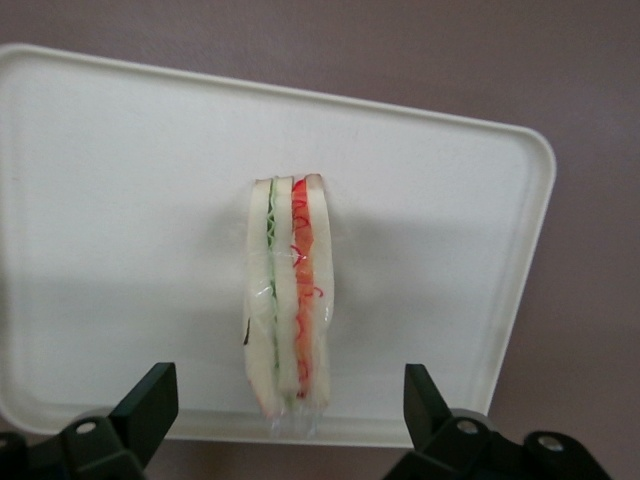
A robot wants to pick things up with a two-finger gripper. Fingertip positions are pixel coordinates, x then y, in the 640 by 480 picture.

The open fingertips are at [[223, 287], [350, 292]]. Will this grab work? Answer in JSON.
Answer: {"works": true}

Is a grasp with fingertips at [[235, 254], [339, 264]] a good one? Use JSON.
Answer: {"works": true}

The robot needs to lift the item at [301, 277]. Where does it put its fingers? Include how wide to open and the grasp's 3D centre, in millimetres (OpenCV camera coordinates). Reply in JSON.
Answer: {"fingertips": [[229, 292], [344, 293]], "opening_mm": 75, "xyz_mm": [-23, 31, 252]}

